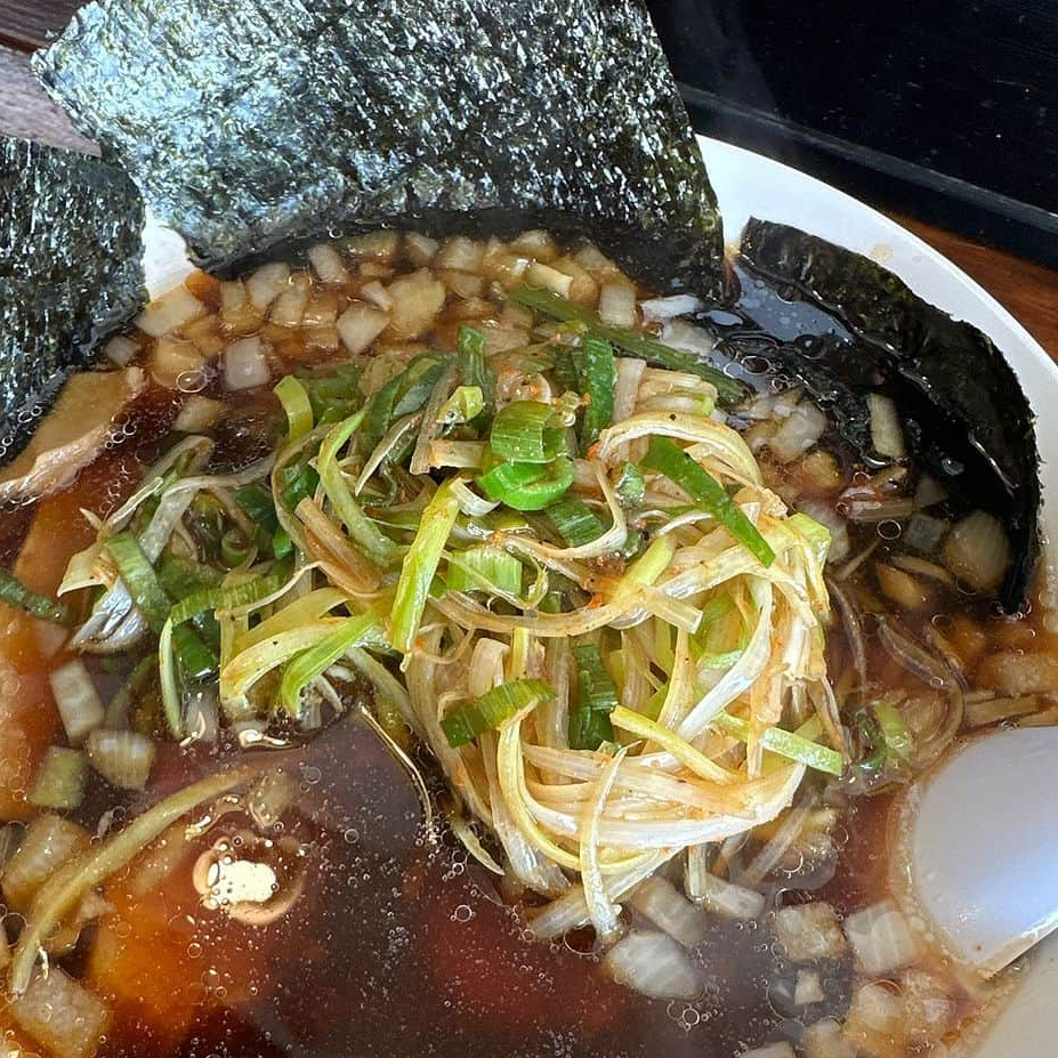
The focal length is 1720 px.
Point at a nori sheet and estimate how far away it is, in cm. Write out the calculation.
Position in the image: (926, 372)
Opposite edges: (757, 219), (1040, 515)
Span in the image = √((1040 - 757)² + (515 - 219)²) = 410 px
Physical span ≈ 7.2 cm
Depth = focal length · physical span / span in the image = 1720 · 7.2 / 410 = 30.2 cm
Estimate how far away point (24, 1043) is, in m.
0.268
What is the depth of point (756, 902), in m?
0.272
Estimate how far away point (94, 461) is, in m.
0.312
